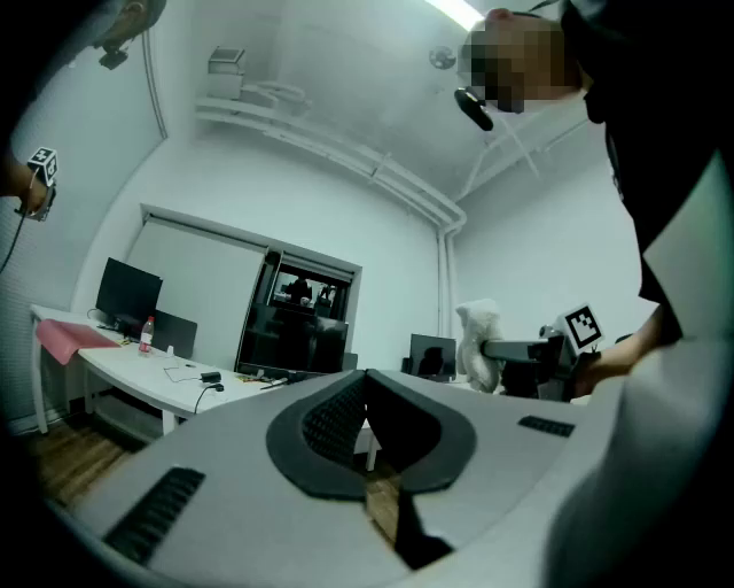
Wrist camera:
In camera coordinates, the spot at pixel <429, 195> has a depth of 2057 mm.
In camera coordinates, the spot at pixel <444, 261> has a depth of 2153 mm.
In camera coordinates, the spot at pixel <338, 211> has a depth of 1621 mm.
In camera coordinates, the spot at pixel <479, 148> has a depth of 1589 mm.
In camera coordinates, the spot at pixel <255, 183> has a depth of 1270 mm.
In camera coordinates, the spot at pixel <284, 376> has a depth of 1017 mm.
